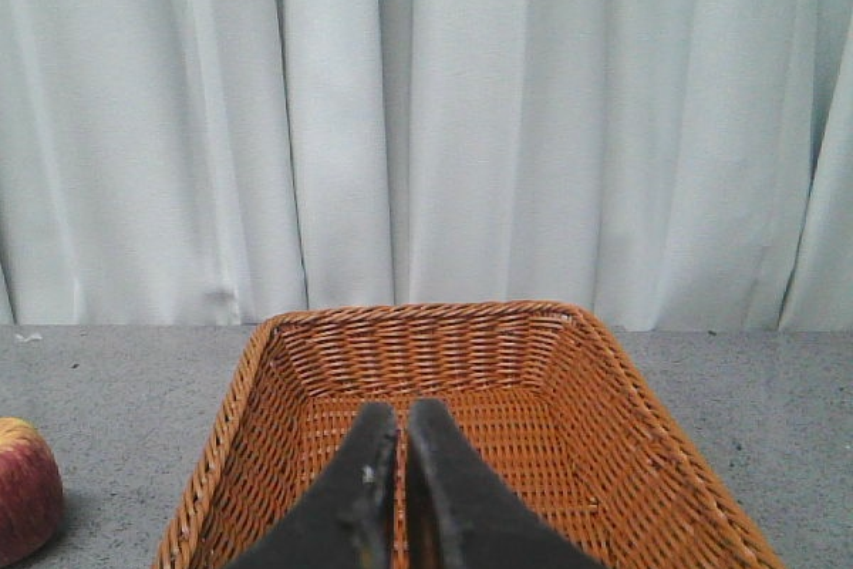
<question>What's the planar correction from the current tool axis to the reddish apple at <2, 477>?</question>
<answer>left: 19.0 cm and down: 13.6 cm</answer>
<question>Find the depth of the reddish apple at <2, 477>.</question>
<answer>34.5 cm</answer>
